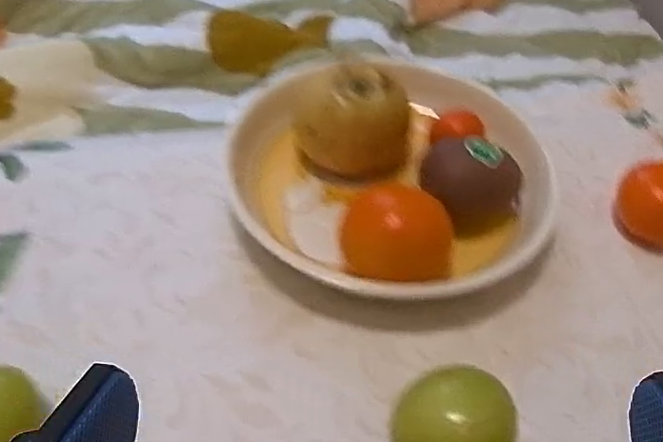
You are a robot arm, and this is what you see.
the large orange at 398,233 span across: 57mm
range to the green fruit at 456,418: 219mm
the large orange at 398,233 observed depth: 280mm
